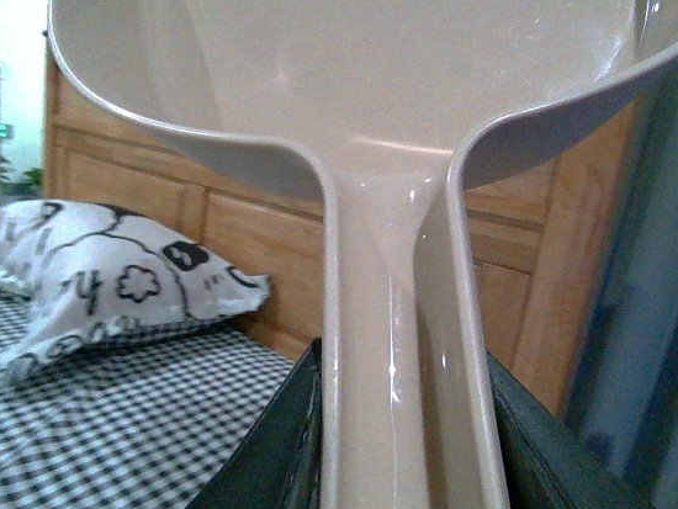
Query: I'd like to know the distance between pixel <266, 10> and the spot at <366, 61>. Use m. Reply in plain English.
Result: distance from pixel <266, 10> to the spot at <366, 61> is roughly 0.051 meters
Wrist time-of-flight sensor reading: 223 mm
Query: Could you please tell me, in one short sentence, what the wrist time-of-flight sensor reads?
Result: The wrist time-of-flight sensor reads 223 mm.
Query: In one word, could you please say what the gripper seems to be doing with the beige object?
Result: Holding
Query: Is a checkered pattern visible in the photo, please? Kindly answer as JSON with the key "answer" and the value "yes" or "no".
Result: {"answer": "yes"}
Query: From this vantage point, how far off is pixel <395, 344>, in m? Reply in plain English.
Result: Pixel <395, 344> appears at a camera distance of 0.096 meters.
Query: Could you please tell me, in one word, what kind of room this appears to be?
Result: Bedroom
